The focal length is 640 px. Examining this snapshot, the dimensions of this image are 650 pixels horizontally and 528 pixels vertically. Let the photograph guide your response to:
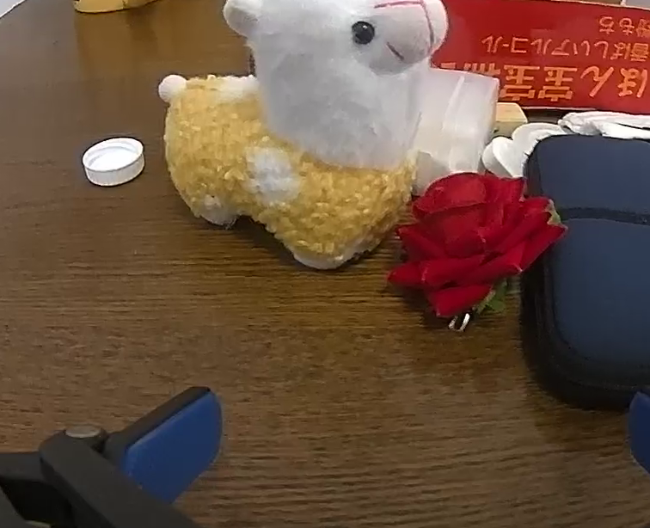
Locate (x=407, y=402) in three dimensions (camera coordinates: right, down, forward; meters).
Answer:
(0.025, 0.043, 0.195)

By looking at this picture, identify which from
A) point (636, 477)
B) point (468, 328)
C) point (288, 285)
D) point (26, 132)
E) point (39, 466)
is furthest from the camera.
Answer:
point (26, 132)

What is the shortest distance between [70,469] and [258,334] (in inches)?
5.28

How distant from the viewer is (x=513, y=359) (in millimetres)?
205

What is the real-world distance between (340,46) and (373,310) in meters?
0.093

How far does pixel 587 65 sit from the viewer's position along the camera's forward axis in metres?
0.313

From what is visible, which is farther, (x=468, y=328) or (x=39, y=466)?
(x=468, y=328)

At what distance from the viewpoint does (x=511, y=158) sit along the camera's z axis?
27.0cm

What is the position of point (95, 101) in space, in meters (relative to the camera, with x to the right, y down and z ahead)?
(-0.144, -0.097, 0.369)

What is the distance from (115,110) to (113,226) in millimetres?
120

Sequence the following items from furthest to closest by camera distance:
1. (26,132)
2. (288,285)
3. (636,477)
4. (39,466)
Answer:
(26,132) > (288,285) > (636,477) > (39,466)

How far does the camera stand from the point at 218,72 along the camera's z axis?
0.393 metres

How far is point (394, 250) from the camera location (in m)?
0.251

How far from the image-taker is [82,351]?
0.214 meters

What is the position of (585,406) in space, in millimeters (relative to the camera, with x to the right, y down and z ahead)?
(80, 45, 185)

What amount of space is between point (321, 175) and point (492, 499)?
0.114m

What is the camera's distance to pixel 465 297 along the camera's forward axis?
0.204 meters

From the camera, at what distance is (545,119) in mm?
330

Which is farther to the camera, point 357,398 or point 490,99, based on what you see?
point 490,99

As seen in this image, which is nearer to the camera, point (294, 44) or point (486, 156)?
point (294, 44)

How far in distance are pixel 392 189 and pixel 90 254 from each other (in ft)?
0.419

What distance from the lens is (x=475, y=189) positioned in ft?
0.695

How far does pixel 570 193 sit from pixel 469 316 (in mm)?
64
